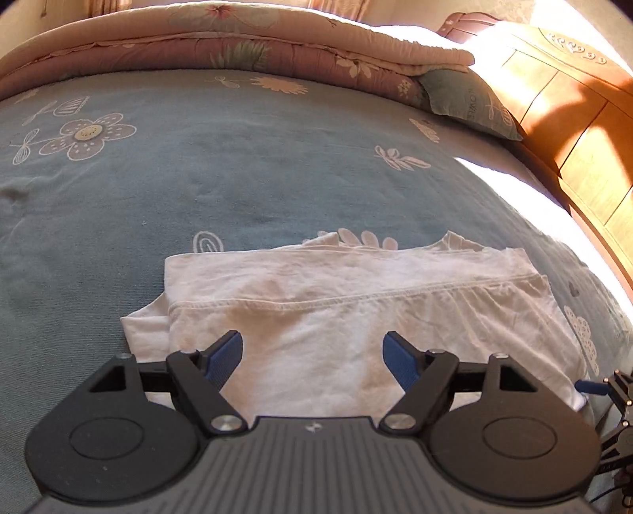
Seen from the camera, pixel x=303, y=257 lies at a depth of 265 mm.
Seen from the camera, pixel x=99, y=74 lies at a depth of 460 mm.
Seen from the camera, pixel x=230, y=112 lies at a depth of 446 mm.
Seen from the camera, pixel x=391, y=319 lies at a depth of 242 mm.
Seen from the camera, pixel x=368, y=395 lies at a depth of 189 mm.
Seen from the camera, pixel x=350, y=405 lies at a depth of 183 mm.
